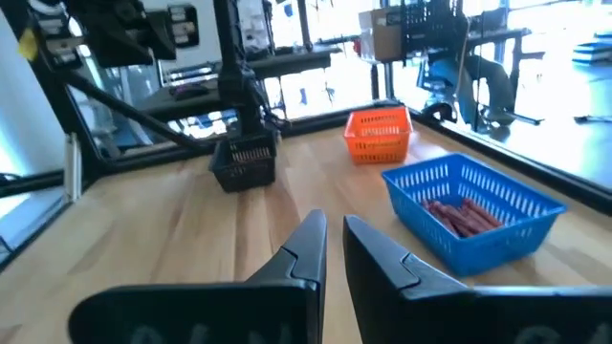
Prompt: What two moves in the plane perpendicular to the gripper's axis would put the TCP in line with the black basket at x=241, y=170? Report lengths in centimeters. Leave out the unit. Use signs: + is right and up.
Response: (-12.6, -11.9)

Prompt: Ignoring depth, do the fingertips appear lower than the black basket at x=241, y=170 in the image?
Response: yes

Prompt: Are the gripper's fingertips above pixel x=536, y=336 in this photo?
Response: yes

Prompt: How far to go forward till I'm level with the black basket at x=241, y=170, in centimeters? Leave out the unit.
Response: 37.6

